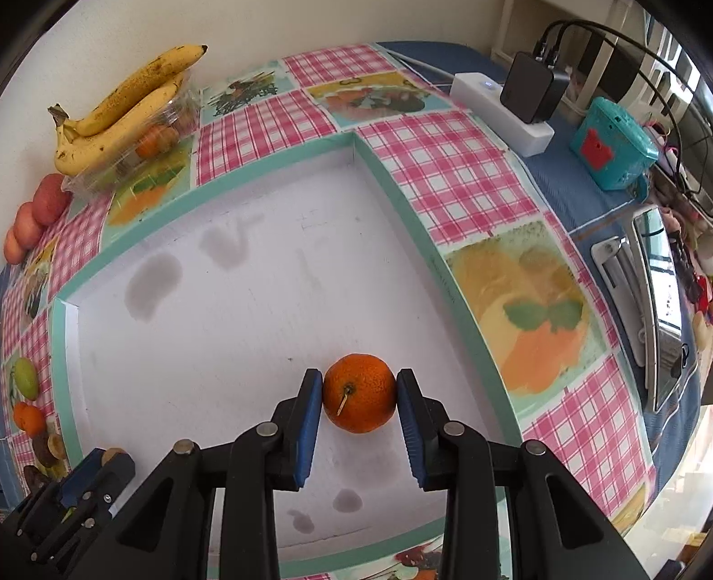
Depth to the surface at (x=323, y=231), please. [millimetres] 171 millimetres
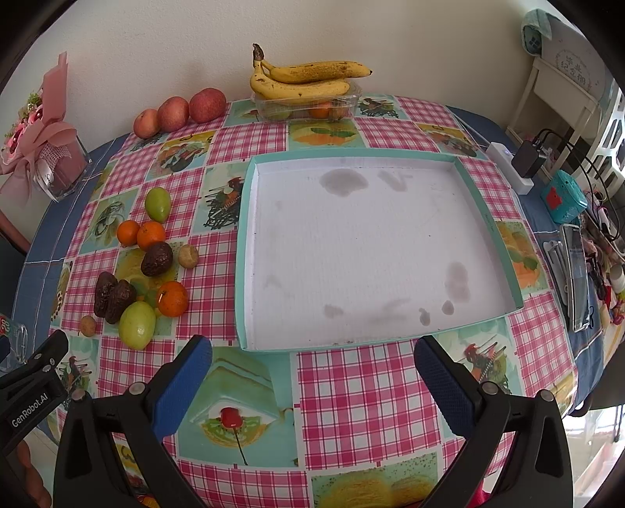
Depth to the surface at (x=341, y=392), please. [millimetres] 186 millimetres
